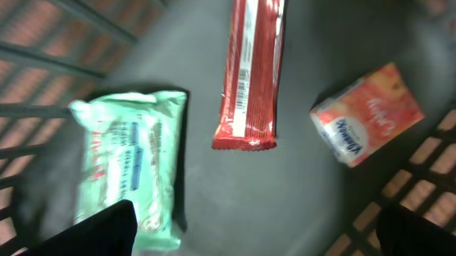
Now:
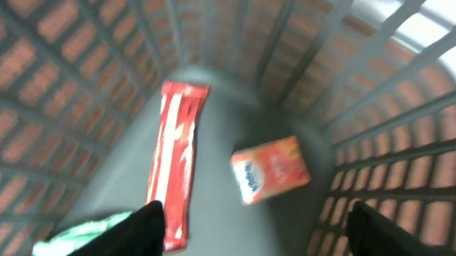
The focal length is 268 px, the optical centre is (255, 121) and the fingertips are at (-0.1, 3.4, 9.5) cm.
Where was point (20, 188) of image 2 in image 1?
[50, 21]
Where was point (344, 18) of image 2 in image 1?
out of view
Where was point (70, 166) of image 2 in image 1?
[117, 12]
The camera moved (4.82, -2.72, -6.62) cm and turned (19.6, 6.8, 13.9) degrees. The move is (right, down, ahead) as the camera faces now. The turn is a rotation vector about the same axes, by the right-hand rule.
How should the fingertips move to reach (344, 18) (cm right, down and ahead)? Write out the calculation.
Match in image 1: out of view, so can't triangulate
Depth ≈ 19.1 cm
Right of the camera = (x − centre x) × depth / focal length = (344 − 255) × 19.1 / 268 = 6.3 cm
Down from the camera = (y − centre y) × depth / focal length = (18 − 121) × 19.1 / 268 = -7.3 cm
Offset = (right, down, depth) − fingertips = (6.3, -7.3, 19.1) − (-0.1, 3.4, 9.5) = (6.4, -10.7, 9.6) cm
If I closed now, would that point be between the fingertips? no
